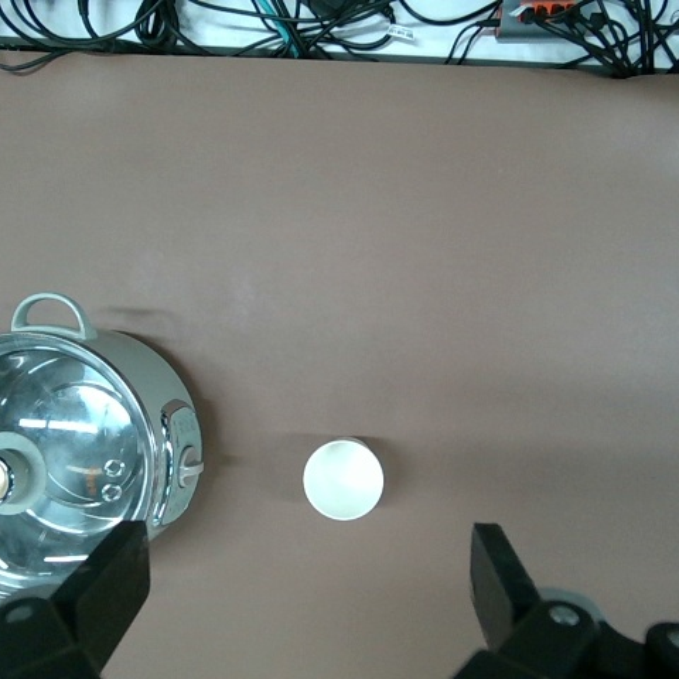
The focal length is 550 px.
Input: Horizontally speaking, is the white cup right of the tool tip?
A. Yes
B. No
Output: A.
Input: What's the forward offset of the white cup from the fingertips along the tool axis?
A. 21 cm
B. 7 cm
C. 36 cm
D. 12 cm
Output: C.
